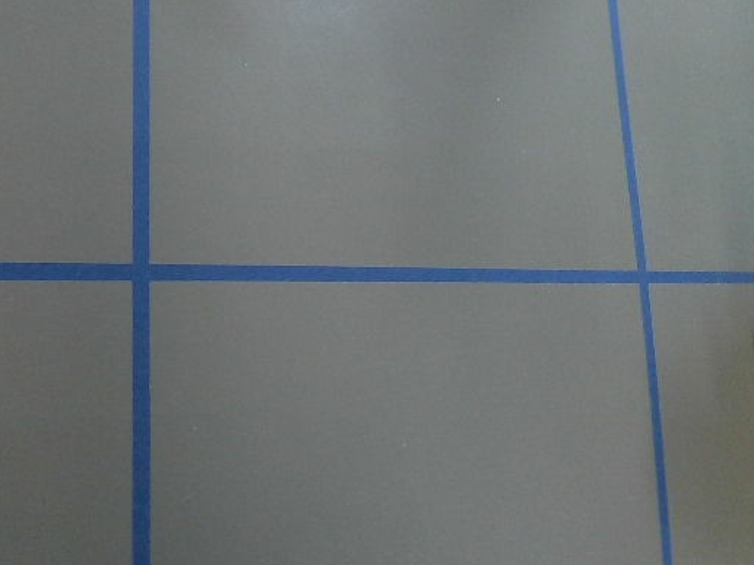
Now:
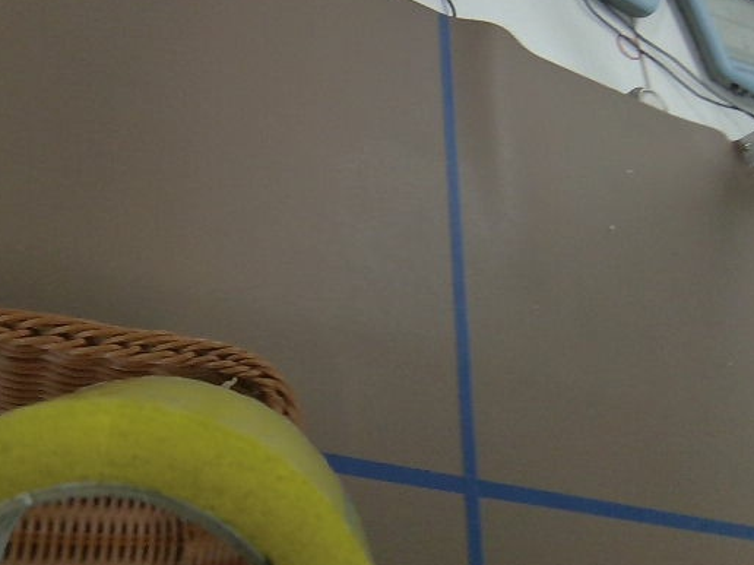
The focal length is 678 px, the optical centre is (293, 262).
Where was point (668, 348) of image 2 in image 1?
[414, 90]
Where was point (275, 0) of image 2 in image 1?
out of view
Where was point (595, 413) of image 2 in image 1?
[307, 176]
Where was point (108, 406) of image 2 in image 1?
out of view
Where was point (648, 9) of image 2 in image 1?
out of view
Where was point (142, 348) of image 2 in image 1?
out of view
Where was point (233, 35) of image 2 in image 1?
out of view
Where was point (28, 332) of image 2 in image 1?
out of view
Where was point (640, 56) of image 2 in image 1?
out of view
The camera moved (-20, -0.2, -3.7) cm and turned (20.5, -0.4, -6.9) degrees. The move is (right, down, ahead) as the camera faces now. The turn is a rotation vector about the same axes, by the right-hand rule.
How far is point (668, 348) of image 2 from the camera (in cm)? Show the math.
Match in image 1: (414, 90)
Lens distortion: small
Without the rotation = (414, 90) rotated by (-20.5, 0.4, 6.9) degrees = (421, 352)
Shift in x = 421 - 668 = -247 px
Pixels from centre = 421 - 293 = 128 px
Depth = (focal length * move right - pixels from centre * move ahead) / shift = (678 * (-20) - 128 * (-3.7)) / (-247) = (-13560 - (-473.6)) / (-247) = -13086.4 / (-247) = 53.0 cm
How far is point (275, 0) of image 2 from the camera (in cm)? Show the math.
Match in image 1: out of view, so can't triangulate
Estimated depth ≈ 50.8 cm
